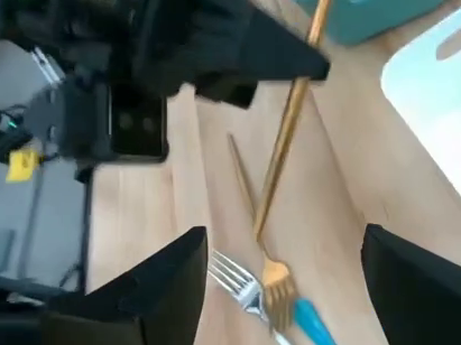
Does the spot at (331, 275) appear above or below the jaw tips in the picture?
below

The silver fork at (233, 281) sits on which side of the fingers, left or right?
left

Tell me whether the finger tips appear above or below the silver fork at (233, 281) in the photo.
above

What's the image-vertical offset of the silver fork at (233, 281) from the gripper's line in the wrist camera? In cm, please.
down: 14.1 centimetres

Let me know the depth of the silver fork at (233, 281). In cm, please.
approximately 31.8 centimetres

